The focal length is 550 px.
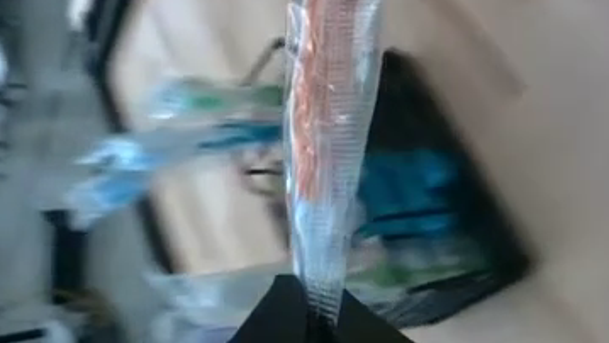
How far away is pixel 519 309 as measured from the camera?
34.3 centimetres

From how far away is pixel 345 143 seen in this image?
0.104 m

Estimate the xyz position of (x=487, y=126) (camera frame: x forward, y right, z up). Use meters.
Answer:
(0.366, 0.116, 0.028)

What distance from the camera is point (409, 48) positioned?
1.363ft

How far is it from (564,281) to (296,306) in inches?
11.09

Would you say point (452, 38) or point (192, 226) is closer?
point (452, 38)

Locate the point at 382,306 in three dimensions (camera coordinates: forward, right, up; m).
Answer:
(0.307, 0.043, -0.075)

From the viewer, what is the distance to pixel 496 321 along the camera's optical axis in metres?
0.354

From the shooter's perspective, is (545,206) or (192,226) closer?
(545,206)

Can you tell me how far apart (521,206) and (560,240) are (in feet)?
0.098

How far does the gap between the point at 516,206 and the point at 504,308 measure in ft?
0.211

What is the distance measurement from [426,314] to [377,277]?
0.173ft

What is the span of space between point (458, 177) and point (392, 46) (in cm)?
12.2

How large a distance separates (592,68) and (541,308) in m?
0.139

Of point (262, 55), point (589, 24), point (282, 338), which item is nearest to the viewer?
point (282, 338)

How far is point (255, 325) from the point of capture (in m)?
0.082

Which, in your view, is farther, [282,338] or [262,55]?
[262,55]

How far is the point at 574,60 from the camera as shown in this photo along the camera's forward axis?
32.7cm

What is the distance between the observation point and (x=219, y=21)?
0.614 meters

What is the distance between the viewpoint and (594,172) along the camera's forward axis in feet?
1.036

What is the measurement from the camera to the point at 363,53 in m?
0.106

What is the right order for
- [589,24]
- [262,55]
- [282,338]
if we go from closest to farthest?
[282,338]
[589,24]
[262,55]

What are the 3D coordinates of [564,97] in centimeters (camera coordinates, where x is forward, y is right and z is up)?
(33.0, 14.7, 4.2)
